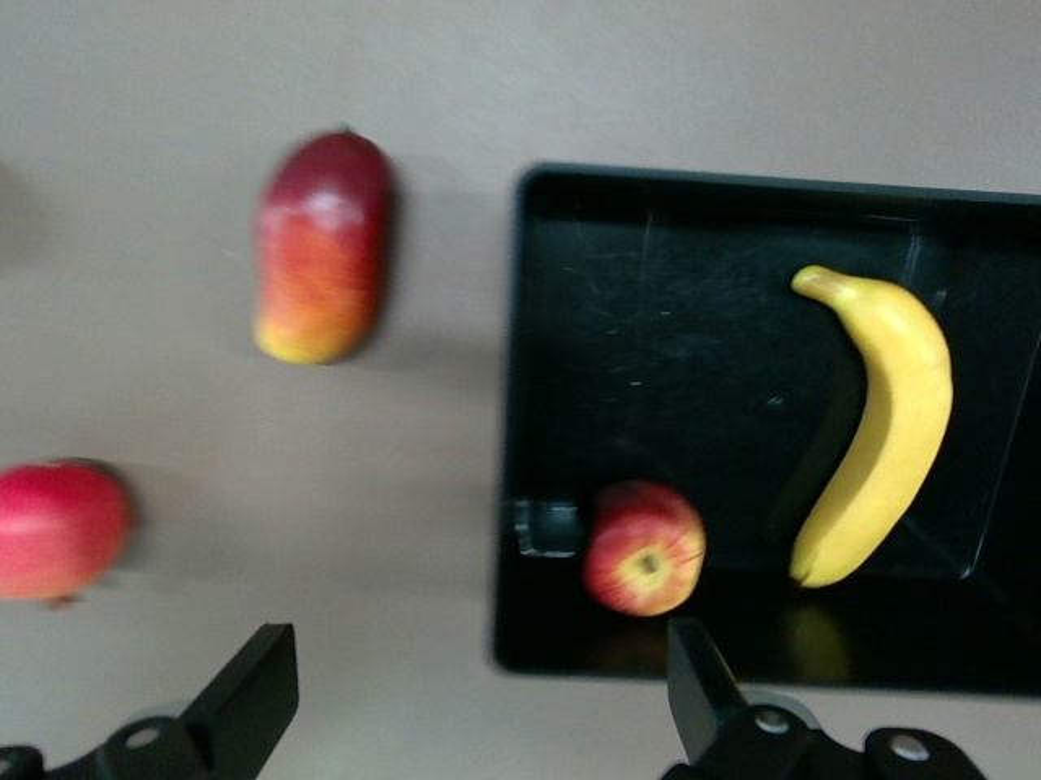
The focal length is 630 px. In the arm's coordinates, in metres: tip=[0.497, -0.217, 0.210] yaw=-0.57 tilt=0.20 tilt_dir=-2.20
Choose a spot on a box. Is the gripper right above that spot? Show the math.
Box: pixel (509, 408)
Spot straight below the gripper: (505, 449)
Gap right in the picture ≈ 0.003 m
Gap up in the picture ≈ 0.020 m
Picture right, in the arm's axes = (cos(yaw), sin(yaw)) = (cos(-0.57), sin(-0.57)) = (0.842, -0.540)
Picture up, in the arm's axes = (-sin(yaw), cos(yaw)) = (0.540, 0.842)
Move = gap right · picture right + gap up · picture up = 0.003 · (0.842, -0.540) + 0.020 · (0.540, 0.842) = (0.013, 0.015) m
New position = tip + move = (0.497, -0.217) + (0.013, 0.015) = (0.510, -0.202) m
Length of the move = √(0.013² + 0.015²) = 0.01985 m
Lined up (within 0.02 m)? 0.01985 < 0.02, so yes
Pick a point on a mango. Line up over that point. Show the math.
Mango: pixel (322, 247)
Spot straight below the gripper: (505, 449)
Gap right in the picture ≈ -0.085 m
Gap up in the picture ≈ 0.092 m
Picture right, in the arm's axes = (cos(yaw), sin(yaw)) = (cos(-0.57), sin(-0.57)) = (0.842, -0.540)
Picture up, in the arm's axes = (-sin(yaw), cos(yaw)) = (0.540, 0.842)
Move = gap right · picture right + gap up · picture up = -0.085 · (0.842, -0.540) + 0.092 · (0.540, 0.842) = (-0.022, 0.123) m
New position = tip + move = (0.497, -0.217) + (-0.022, 0.123) = (0.475, -0.094) m
Length of the move = √((-0.022)² + 0.123²) = 0.125 m
Lined up already (within 0.02 m)? 0.125 ≥ 0.02, so no
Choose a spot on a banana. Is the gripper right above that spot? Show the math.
Banana: pixel (888, 424)
Spot straight below the gripper: (505, 449)
Gap right in the picture ≈ 0.209 m
Gap up in the picture ≈ -0.011 m (measured in the arm's xy plane; from this camera angle, the point appears above the landing spot)
Picture right, in the arm's axes = (cos(yaw), sin(yaw)) = (cos(-0.57), sin(-0.57)) = (0.842, -0.540)
Picture up, in the arm's axes = (-sin(yaw), cos(yaw)) = (0.540, 0.842)
Move = gap right · picture right + gap up · picture up = 0.209 · (0.842, -0.540) + (-0.011) · (0.540, 0.842) = (0.170, -0.122) m
New position = tip + move = (0.497, -0.217) + (0.170, -0.122) = (0.667, -0.339) m
Length of the move = √(0.170² + (-0.122)²) = 0.209 m
Lined up (within 0.02 m)? 0.209 ≥ 0.02, so no
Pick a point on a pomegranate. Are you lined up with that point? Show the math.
Pomegranate: pixel (57, 528)
Spot straight below the gripper: (505, 449)
Gap right in the picture ≈ -0.244 m
Gap up in the picture ≈ -0.052 m
Picture right, in the arm's axes = (cos(yaw), sin(yaw)) = (cos(-0.57), sin(-0.57)) = (0.842, -0.540)
Picture up, in the arm's axes = (-sin(yaw), cos(yaw)) = (0.540, 0.842)
Move = gap right · picture right + gap up · picture up = -0.244 · (0.842, -0.540) + (-0.052) · (0.540, 0.842) = (-0.234, 0.088) m
New position = tip + move = (0.497, -0.217) + (-0.234, 0.088) = (0.263, -0.129) m
Length of the move = √((-0.234)² + 0.088²) = 0.250 m
Lined up (within 0.02 m)? 0.250 ≥ 0.02, so no
